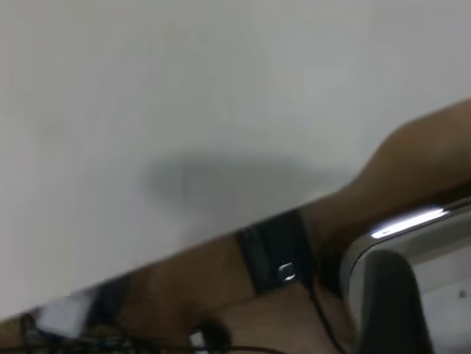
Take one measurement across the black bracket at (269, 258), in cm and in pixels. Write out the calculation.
True size ~ 13.8 cm
Edge pixels: (247, 266), (309, 246)
Size in pixels = sqrt((309 - 247)**2 + (266 - 246)**2) = 65 px
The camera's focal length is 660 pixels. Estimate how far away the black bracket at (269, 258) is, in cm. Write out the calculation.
Distance from the camera = focal length * true size / size in pixels = 660 * 13.8 / 65 = 140.1 cm
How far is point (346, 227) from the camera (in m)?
1.473
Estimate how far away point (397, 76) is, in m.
0.415
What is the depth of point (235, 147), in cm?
41.0
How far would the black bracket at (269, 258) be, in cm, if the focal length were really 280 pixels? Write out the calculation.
Distance from the camera = focal length * true size / size in pixels = 280 * 13.8 / 65 = 59.4 cm
